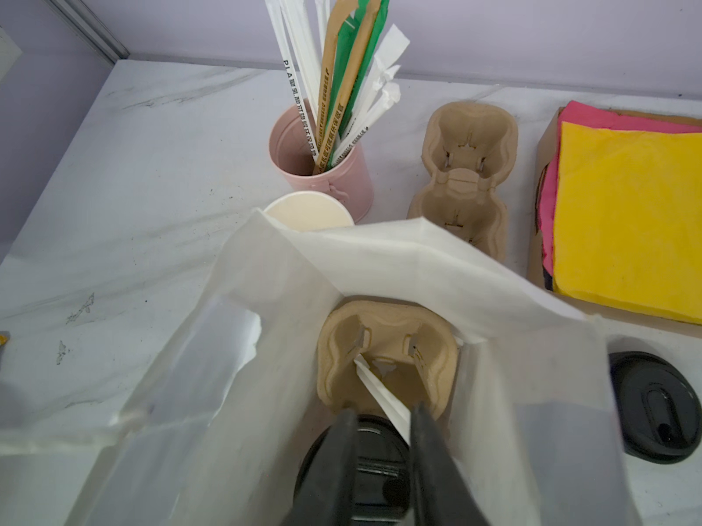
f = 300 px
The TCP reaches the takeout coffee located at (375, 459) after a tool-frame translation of two millimetres to the left, one hundred eleven millimetres down and fifty-five millimetres forward.
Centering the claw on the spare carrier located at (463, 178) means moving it ninety-seven millimetres to the right and ten millimetres up.
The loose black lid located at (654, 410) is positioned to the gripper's right.
